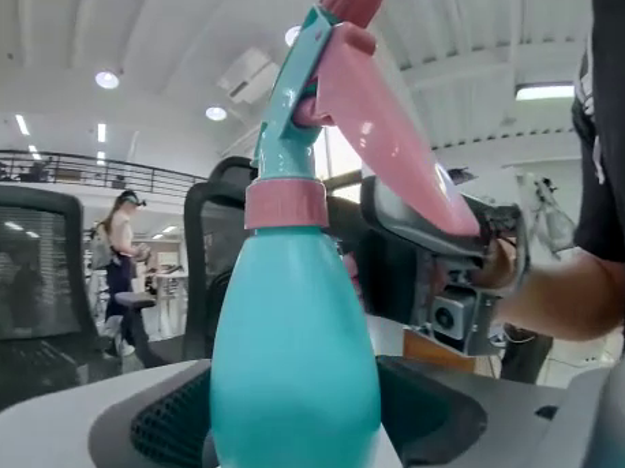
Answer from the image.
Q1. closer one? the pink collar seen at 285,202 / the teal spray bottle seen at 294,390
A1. The teal spray bottle.

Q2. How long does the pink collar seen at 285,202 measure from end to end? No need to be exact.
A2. Approximately 4 cm.

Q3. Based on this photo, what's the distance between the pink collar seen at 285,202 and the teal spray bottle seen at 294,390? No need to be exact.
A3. Approximately 8 cm.

